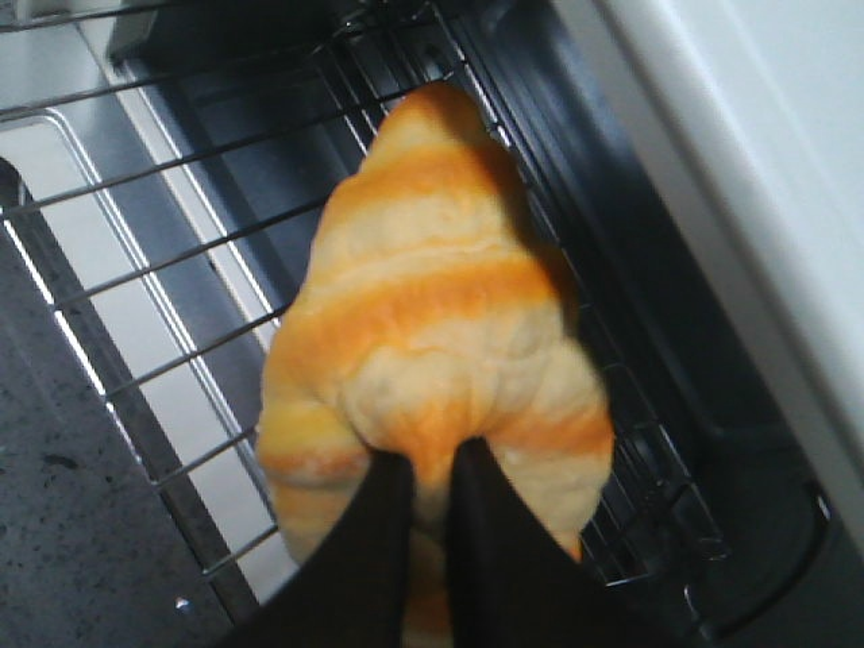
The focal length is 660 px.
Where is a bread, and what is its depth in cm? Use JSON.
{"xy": [424, 338], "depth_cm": 11.4}
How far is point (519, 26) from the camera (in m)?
0.276
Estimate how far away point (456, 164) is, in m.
0.128
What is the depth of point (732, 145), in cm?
8.6
